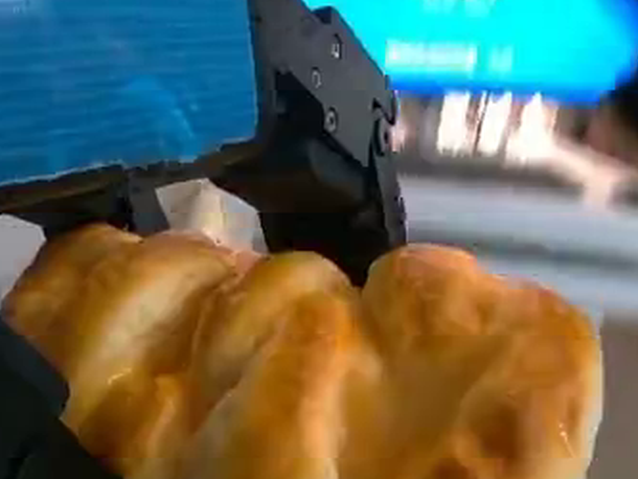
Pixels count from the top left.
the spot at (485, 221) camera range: 101.4 cm
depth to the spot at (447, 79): 113.9 cm
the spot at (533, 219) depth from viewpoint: 101.1 cm
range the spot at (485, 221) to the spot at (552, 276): 12.0 cm
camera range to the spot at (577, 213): 100.8 cm
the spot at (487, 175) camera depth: 112.7 cm
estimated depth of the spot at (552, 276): 103.2 cm
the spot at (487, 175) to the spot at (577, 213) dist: 16.1 cm
